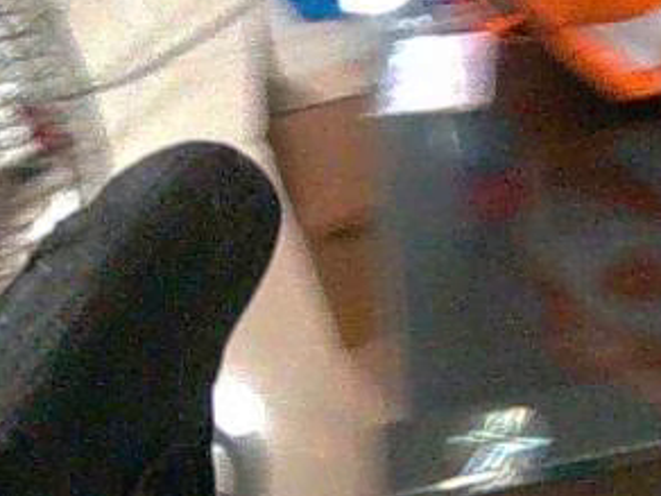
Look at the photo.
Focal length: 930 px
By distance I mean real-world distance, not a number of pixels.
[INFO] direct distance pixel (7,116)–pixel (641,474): 29.8cm
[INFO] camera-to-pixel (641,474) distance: 34.8cm
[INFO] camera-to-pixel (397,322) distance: 42.2cm
